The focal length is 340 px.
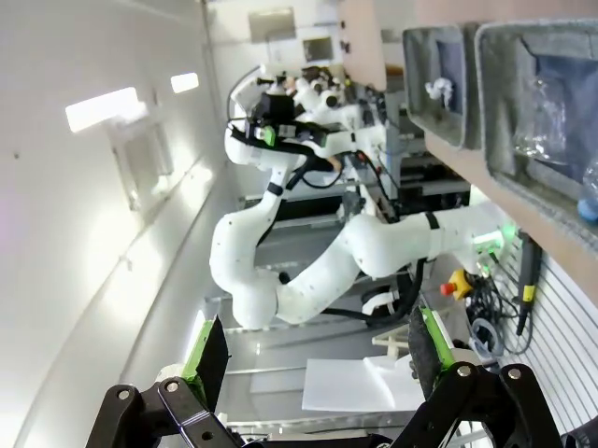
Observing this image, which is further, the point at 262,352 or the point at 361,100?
the point at 262,352

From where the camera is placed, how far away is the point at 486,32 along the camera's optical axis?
34.0cm

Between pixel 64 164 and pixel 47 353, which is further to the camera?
pixel 64 164

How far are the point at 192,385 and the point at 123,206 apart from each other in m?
2.73

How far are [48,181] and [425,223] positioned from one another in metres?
1.99

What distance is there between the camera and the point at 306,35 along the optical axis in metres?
5.38

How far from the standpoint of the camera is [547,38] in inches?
11.49

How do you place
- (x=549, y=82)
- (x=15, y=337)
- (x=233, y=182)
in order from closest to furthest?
(x=549, y=82) → (x=15, y=337) → (x=233, y=182)

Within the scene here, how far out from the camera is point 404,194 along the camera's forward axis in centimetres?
195.3

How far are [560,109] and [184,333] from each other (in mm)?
3321

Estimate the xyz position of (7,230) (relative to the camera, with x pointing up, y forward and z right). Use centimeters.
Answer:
(1.2, 128.1, -147.7)

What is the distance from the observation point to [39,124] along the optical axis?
1.56 metres

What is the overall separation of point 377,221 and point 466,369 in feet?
2.42

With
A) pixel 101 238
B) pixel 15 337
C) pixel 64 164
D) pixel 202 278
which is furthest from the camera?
pixel 202 278

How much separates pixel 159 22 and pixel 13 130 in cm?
286.6

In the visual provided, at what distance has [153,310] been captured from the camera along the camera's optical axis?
2660mm

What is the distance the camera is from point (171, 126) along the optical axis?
3.62 m

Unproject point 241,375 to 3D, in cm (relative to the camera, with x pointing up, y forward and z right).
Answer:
(-169.1, 376.4, -66.2)

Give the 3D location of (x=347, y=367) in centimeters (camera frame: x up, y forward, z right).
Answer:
(-51.1, 122.1, 18.7)

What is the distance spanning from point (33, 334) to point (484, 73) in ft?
6.72

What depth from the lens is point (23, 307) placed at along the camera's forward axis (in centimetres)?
132.4

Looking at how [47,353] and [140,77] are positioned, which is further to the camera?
[140,77]

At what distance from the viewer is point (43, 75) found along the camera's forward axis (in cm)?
156.1
